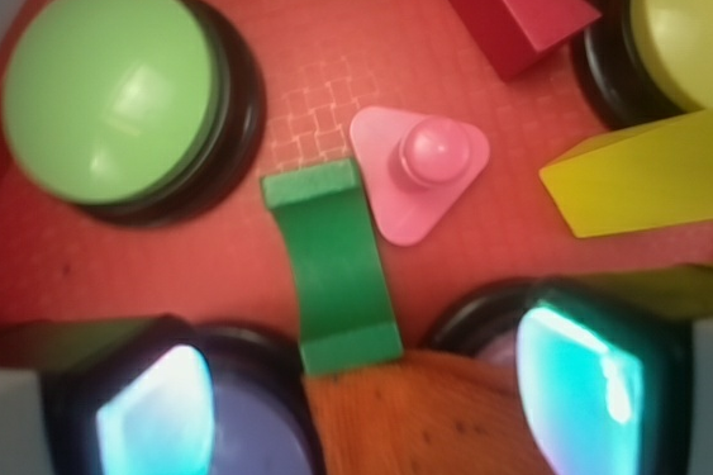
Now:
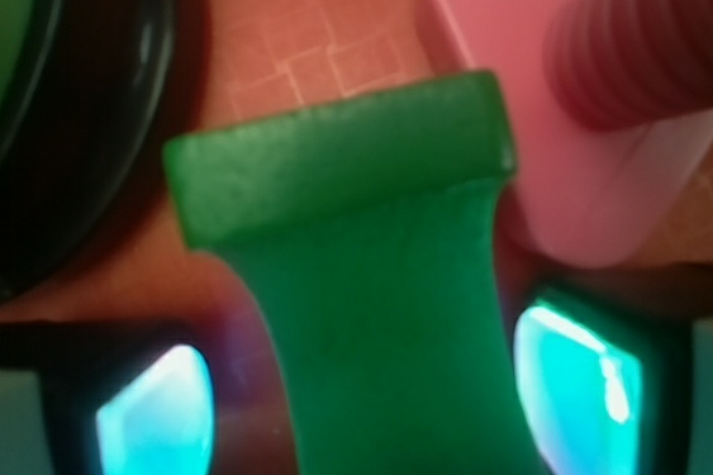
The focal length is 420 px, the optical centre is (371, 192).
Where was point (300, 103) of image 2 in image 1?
[301, 156]
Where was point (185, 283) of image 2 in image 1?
[242, 224]
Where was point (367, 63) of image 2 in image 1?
[331, 140]
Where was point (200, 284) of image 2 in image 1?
[248, 225]
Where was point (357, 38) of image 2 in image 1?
[328, 129]
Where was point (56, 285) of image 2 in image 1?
[181, 220]
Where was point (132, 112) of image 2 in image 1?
[236, 152]
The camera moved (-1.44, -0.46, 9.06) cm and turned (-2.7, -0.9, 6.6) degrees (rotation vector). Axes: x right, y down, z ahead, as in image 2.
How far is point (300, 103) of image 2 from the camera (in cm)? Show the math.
In image 1: (301, 156)
Lens distortion: small
With the camera's turn undone = (301, 156) rotated by (2.7, 0.9, -6.6) degrees = (303, 144)
Shift in y = 144 − 103 = 41 px
Pixels from centre = 144 − 192 = -48 px
Depth = (focal length × move down − pixels from centre × move ahead) ÷ shift = (420 × (-0.46) − (-48) × 9.06) ÷ 41 = (-193.2 − (-434.88)) ÷ 41 = 241.68 ÷ 41 = 5.9 cm
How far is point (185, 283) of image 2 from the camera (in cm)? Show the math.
In image 1: (242, 224)
Lens distortion: small
With the camera's turn undone = (242, 224) rotated by (2.7, 0.9, -6.6) degrees = (253, 218)
Shift in x = 253 − 185 = 68 px
Pixels from centre = 253 − 371 = -118 px
Depth = (focal length × move right − pixels from centre × move ahead) ÷ shift = (420 × (-1.44) − (-118) × 9.06) ÷ 68 = (-604.8 − (-1069.08)) ÷ 68 = 464.28 ÷ 68 = 6.8 cm
